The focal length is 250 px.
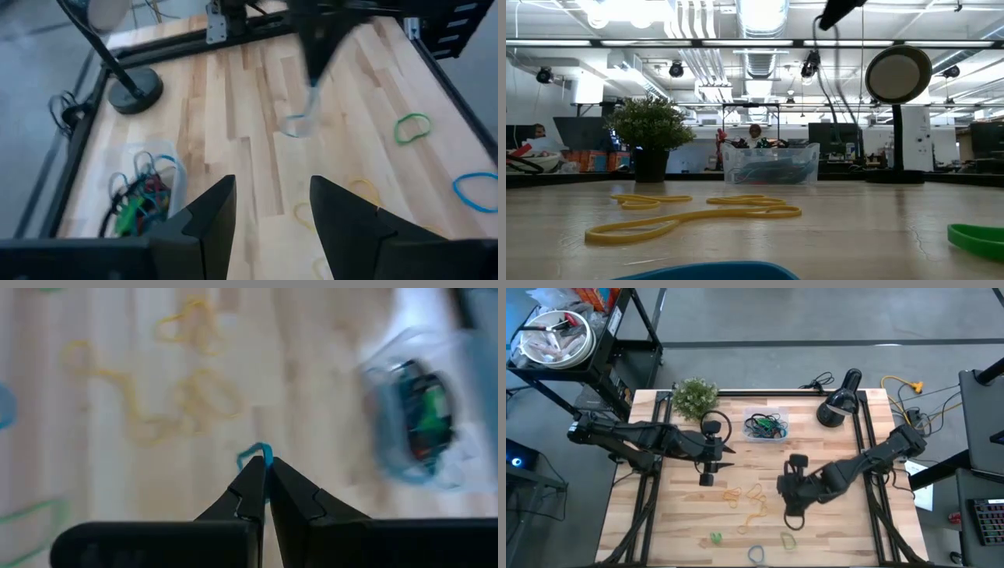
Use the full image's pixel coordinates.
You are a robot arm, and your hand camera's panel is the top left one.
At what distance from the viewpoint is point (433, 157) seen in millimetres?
390

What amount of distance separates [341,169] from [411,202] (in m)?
0.108

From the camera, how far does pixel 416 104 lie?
0.445m

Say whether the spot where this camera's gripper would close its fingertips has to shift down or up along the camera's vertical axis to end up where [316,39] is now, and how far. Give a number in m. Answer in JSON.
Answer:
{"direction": "up", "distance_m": 0.116}

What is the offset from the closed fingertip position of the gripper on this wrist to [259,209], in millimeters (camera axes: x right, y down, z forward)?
(3, 88, 290)

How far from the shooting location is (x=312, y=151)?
0.436 m

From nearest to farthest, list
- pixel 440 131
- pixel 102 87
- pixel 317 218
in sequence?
pixel 317 218 → pixel 440 131 → pixel 102 87

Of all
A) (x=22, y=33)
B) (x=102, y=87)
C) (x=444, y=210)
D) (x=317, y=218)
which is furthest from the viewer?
(x=22, y=33)

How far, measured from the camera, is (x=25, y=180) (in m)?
1.675

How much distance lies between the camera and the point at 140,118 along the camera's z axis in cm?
55.9

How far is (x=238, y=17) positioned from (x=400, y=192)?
508 millimetres

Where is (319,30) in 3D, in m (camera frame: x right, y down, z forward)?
(0.063, -0.103, 0.231)

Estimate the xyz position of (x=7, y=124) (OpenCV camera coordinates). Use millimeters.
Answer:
(-1961, -142, 2013)

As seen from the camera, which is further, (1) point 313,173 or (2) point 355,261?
(1) point 313,173

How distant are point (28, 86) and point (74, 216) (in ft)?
8.326

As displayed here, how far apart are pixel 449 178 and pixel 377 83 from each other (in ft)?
0.691

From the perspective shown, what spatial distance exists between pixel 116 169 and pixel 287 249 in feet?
1.190

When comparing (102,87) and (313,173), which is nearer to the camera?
(313,173)

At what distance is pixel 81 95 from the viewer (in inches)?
79.52

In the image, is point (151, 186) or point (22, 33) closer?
point (151, 186)

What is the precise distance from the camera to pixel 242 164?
44.9cm

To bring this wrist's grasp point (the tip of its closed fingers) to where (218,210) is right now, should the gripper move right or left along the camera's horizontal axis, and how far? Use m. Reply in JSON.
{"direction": "left", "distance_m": 0.020}

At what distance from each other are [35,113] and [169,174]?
7.407ft

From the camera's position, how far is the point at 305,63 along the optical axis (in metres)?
0.253

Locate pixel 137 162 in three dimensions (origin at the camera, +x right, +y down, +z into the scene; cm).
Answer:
(-22.3, 4.1, 49.7)

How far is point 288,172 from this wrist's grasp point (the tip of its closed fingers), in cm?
32.0

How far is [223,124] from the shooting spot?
0.505m
